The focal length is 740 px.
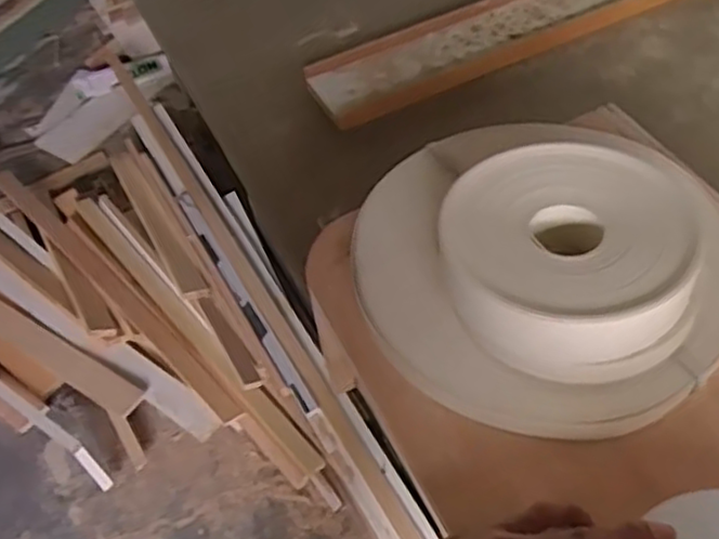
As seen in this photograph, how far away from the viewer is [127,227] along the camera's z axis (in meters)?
1.795

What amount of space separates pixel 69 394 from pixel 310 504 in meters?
0.578

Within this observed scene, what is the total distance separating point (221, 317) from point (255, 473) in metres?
0.342

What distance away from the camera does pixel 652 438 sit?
1.630 feet

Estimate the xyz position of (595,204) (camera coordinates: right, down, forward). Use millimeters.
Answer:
(168, -47, 524)

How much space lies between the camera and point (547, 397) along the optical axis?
0.513 meters

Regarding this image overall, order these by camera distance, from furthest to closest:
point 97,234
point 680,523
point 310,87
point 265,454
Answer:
point 97,234
point 265,454
point 310,87
point 680,523

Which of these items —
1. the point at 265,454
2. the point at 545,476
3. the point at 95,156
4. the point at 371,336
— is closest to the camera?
the point at 545,476

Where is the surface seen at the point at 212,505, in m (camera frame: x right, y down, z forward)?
(-0.289, 0.467, 1.477)

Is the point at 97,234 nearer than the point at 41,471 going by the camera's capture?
No

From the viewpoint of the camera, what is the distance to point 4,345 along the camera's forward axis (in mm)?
1707

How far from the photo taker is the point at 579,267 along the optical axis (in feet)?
1.658

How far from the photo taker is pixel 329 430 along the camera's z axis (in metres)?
1.480

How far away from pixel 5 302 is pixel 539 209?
5.239 ft

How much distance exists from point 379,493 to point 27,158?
139.7 cm

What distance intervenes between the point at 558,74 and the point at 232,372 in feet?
3.064

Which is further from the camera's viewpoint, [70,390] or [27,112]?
[27,112]

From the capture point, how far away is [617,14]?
3.344 ft

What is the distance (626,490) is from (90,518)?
49.60 inches

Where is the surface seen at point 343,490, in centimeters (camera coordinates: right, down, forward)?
(-3.0, 43.0, 144.3)

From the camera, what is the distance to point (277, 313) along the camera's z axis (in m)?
1.594

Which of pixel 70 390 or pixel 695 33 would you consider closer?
pixel 695 33

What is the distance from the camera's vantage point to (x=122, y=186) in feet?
6.299
